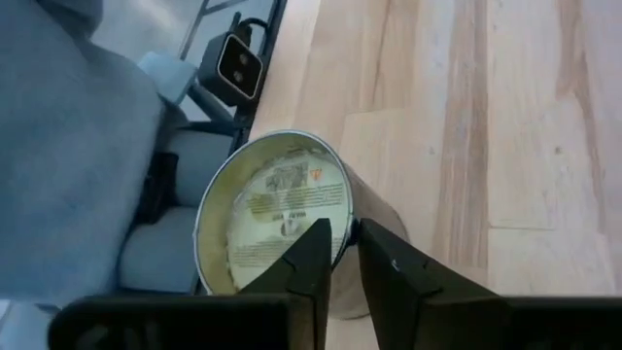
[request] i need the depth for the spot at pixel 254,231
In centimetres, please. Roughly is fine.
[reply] 14 centimetres
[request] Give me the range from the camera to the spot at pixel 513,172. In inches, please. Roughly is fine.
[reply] 7 inches
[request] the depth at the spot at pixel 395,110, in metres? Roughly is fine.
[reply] 0.22 metres
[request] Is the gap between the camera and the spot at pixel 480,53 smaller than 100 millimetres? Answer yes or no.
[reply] no
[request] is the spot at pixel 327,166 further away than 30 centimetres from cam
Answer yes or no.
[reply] no
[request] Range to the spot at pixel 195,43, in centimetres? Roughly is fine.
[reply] 232 centimetres
